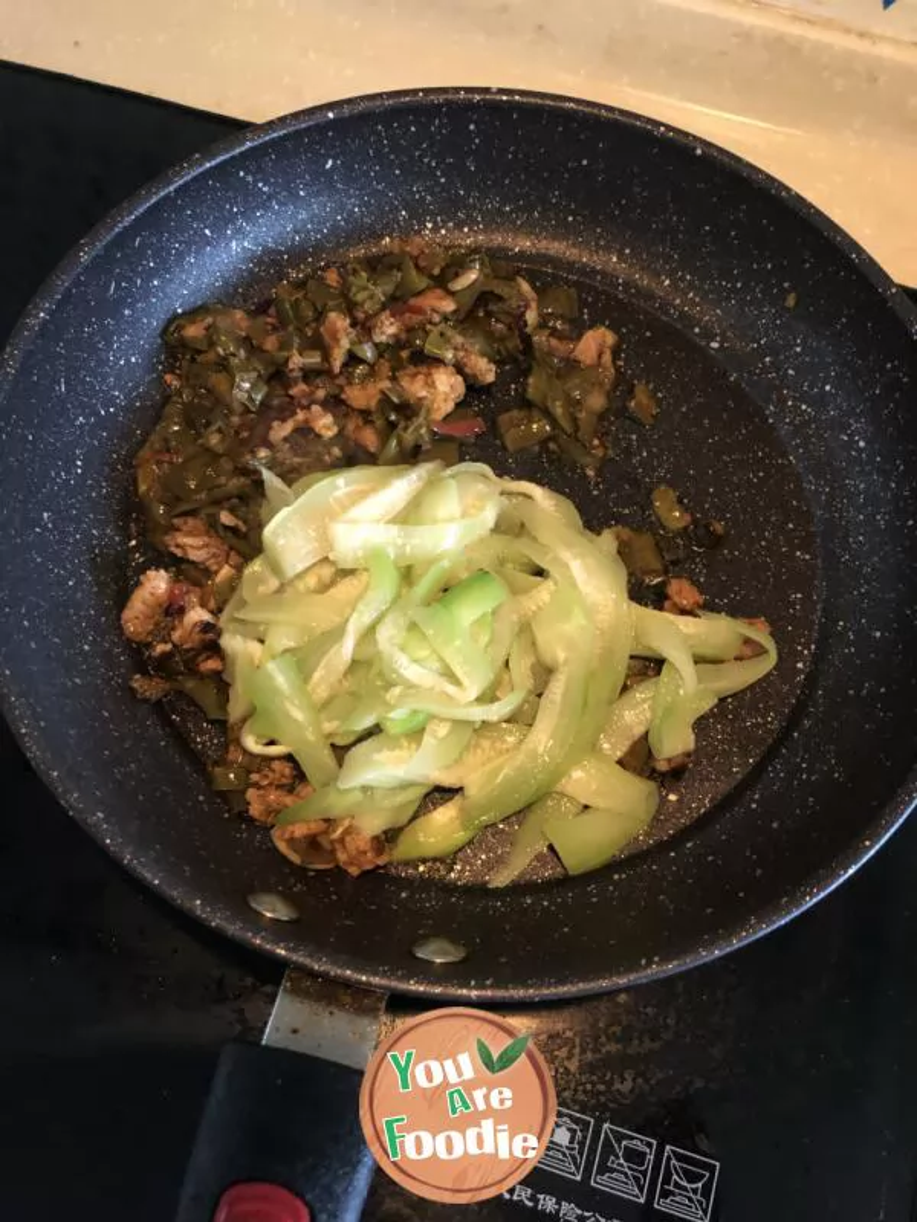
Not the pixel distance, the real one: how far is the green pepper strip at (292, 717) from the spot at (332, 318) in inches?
It comes to 4.5 inches.
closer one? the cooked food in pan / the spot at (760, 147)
The cooked food in pan is closer.
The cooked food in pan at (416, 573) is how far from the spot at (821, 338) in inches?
My estimate is 5.5 inches.
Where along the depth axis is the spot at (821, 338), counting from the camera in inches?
Its depth is about 18.2 inches.
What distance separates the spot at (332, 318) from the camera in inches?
Somewhere near 17.6 inches.
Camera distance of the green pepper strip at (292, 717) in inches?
Somewhere near 16.3 inches.
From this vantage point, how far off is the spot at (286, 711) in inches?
Maybe 16.3 inches.
